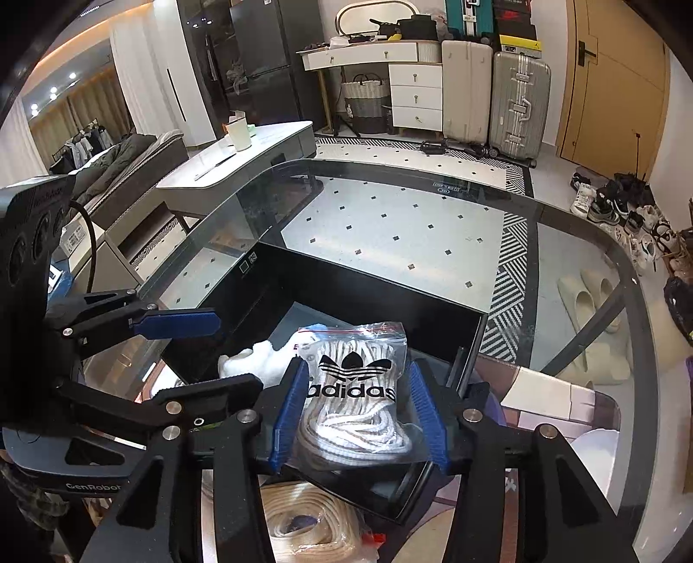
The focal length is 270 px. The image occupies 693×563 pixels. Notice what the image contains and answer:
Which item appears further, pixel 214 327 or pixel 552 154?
pixel 552 154

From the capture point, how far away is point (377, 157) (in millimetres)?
1400

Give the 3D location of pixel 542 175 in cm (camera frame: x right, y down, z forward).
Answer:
(111.0, -75.9, 119.7)

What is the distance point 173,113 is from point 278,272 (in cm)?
366.2

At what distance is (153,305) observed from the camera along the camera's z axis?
0.423 feet

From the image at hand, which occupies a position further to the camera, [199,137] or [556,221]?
[199,137]

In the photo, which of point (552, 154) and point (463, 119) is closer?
point (463, 119)

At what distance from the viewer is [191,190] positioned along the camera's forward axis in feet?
2.469

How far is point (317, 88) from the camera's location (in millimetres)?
1583

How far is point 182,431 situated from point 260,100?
248.6 cm

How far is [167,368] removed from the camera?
214mm

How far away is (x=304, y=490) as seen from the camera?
13.4 centimetres

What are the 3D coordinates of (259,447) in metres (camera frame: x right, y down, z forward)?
(-0.029, 0.043, 0.065)

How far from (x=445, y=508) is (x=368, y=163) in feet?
1.569

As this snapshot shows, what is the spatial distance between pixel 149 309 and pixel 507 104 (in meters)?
1.735

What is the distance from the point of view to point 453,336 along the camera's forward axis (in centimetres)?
16.2

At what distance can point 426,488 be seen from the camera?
0.142 m
